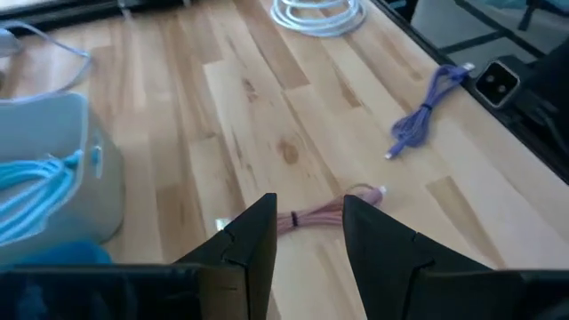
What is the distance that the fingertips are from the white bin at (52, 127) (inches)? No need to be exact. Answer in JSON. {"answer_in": 13}
